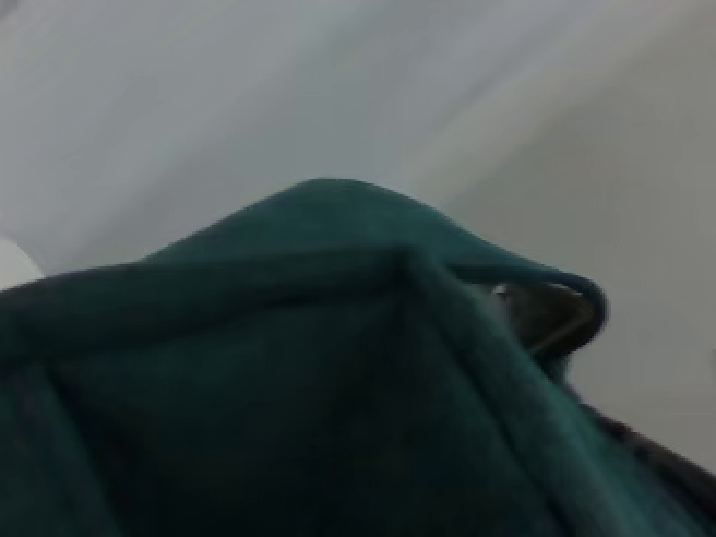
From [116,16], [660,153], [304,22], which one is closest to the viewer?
[116,16]

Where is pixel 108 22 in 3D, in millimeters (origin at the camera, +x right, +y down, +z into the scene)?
(-134, -132, 712)

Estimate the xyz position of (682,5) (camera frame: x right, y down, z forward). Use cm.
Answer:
(39.1, -31.8, 166.2)

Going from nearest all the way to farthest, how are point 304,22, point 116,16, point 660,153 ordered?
point 116,16
point 304,22
point 660,153

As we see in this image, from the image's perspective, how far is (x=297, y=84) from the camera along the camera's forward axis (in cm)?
98.0

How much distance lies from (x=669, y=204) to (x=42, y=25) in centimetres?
117.7

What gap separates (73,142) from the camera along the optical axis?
814 millimetres

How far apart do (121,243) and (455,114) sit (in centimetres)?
45.3

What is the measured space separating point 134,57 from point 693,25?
3.615 feet

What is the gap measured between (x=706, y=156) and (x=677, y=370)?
0.888ft

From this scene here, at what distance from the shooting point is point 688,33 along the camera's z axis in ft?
5.609

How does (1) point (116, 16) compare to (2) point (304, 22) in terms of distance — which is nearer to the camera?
(1) point (116, 16)

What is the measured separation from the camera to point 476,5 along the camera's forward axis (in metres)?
1.099

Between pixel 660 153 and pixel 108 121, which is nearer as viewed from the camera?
pixel 108 121

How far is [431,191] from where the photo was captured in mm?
1600

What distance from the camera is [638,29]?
1.600 m

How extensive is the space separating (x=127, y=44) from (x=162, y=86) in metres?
0.079

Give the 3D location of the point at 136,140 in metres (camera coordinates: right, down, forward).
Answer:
(-0.146, -0.084, 0.874)

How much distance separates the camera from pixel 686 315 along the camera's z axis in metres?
1.707

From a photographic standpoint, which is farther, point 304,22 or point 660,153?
point 660,153

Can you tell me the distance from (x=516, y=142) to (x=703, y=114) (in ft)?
0.773

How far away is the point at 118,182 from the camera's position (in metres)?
0.914

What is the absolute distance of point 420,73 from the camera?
1157 millimetres
